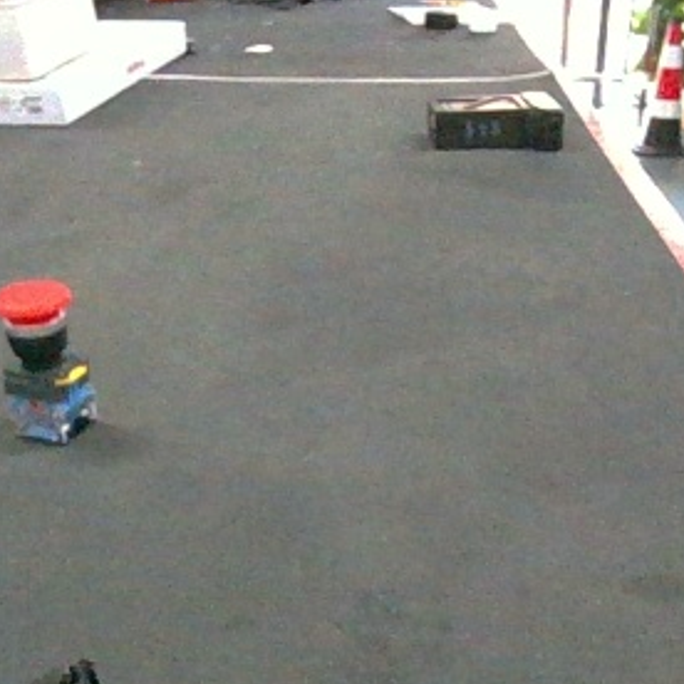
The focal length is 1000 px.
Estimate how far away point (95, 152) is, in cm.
107.5
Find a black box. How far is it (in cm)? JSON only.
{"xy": [489, 122], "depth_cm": 108.0}
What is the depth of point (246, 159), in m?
1.053
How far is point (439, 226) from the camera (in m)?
0.871
